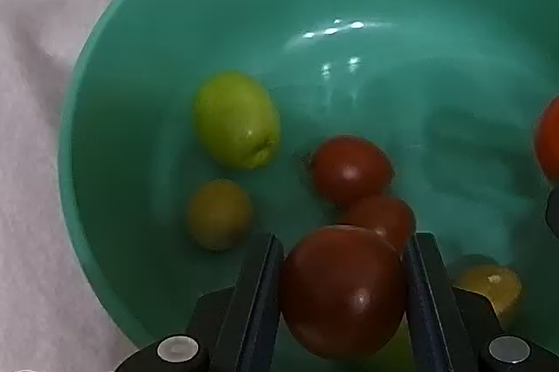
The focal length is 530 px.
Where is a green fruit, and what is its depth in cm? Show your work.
Position in the image: (236, 115)
Edges: (236, 72), (236, 168)
Apparent span = 168 - 72 = 96 px
Physical span ≈ 3.9 cm
Depth = focal length * physical span / apparent span = 530 * 3.9 / 96 = 21.5 cm
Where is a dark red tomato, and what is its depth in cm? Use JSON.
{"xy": [342, 286], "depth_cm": 10.4}
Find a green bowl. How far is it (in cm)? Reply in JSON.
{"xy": [419, 17], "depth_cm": 24.9}
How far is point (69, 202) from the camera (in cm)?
13.6
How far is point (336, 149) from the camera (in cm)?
20.4
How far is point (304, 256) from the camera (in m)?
0.111
